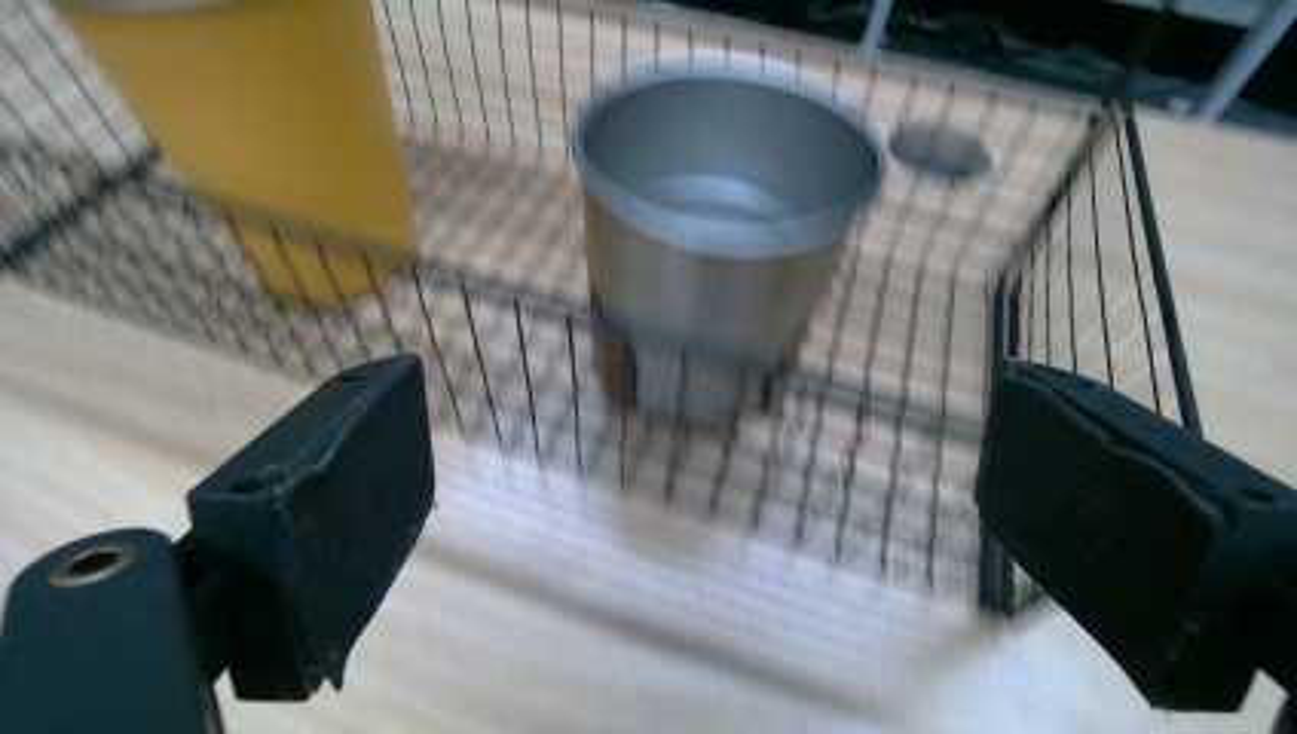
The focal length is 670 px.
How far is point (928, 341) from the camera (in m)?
0.243
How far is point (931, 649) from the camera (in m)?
0.176
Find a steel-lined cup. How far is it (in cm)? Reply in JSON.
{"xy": [732, 166], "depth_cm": 21.2}
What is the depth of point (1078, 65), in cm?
165.9
